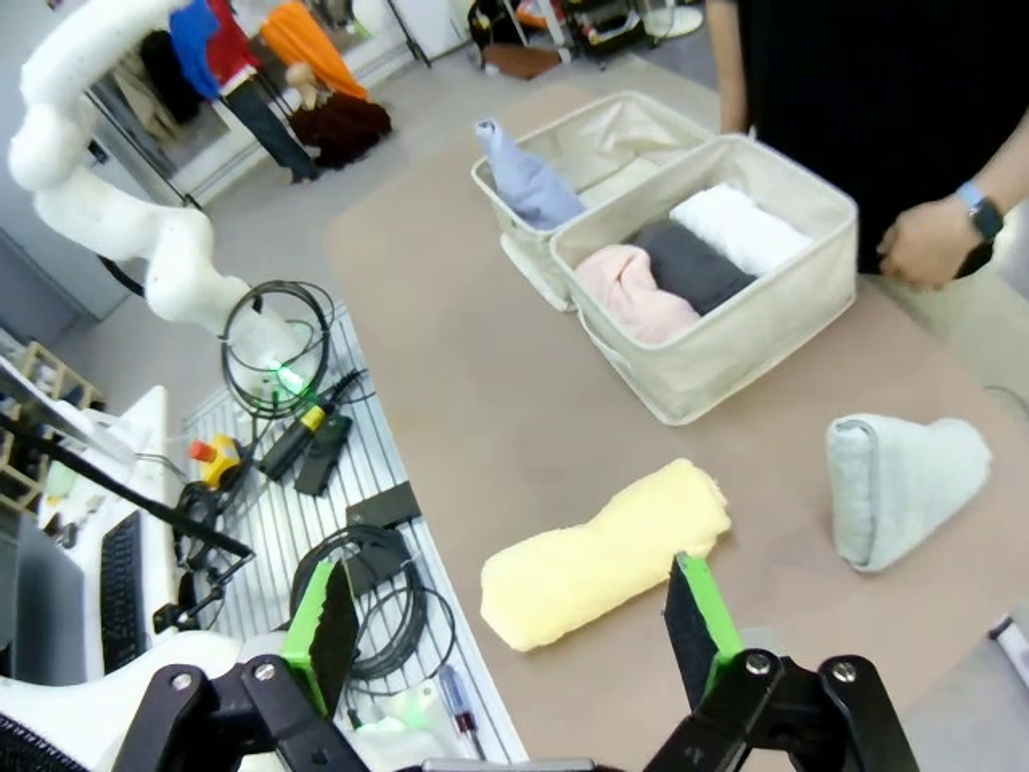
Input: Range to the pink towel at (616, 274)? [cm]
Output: approximately 62.2cm
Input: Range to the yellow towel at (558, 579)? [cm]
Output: approximately 49.2cm
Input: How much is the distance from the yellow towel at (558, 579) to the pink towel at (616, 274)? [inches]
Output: approximately 13.0in
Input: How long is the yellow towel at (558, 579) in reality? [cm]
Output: approximately 24.0cm
